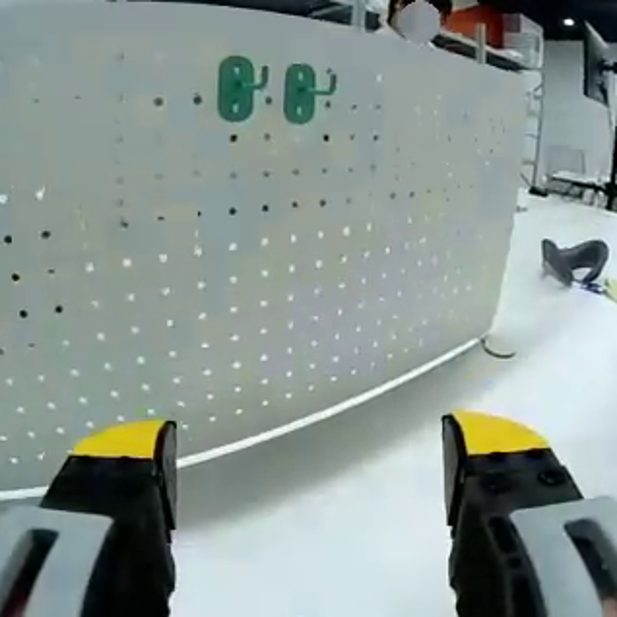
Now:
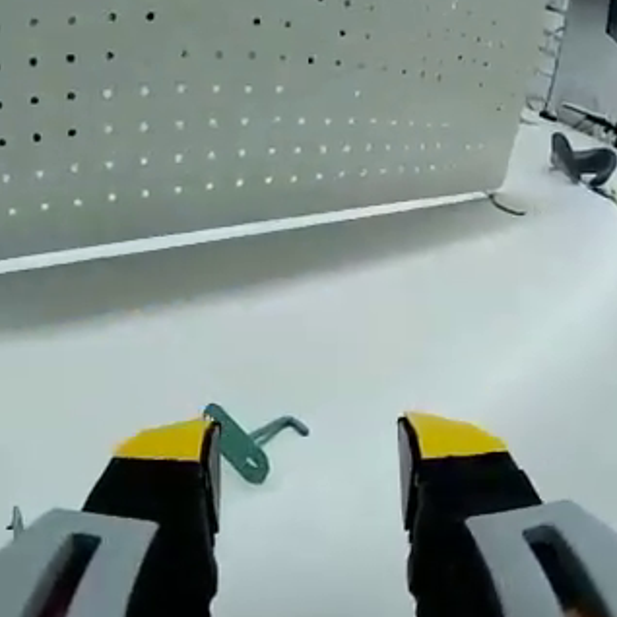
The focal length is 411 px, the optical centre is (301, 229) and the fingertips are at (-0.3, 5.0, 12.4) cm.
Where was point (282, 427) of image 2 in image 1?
out of view
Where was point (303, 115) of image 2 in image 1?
[291, 319]
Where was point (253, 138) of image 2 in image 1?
[245, 350]
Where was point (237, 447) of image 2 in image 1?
out of view
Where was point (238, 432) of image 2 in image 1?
out of view
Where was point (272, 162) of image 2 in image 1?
[266, 366]
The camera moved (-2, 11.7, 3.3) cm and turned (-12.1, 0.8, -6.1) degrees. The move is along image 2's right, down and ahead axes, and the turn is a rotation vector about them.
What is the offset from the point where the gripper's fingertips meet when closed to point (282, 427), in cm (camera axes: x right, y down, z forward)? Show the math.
Same point in image 1: out of view, so can't triangulate
Estimated depth: about 19.1 cm
Right of the camera: about -1.0 cm
Down from the camera: about 10.0 cm
From the fingertips = (right, down, depth) - fingertips = (-1.0, 10.0, 19.1) - (-0.3, 5.0, 12.4) = (-0.7, 5.0, 6.7) cm
Would the fingertips close on that exact spot? no
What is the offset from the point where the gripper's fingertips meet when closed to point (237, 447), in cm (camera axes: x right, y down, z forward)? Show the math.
Same point in image 1: out of view, so can't triangulate
Estimated depth: about 16.1 cm
Right of the camera: about -2.8 cm
Down from the camera: about 9.6 cm
From the fingertips = (right, down, depth) - fingertips = (-2.8, 9.6, 16.1) - (-0.3, 5.0, 12.4) = (-2.5, 4.6, 3.7) cm
Would the fingertips close on that exact spot? no
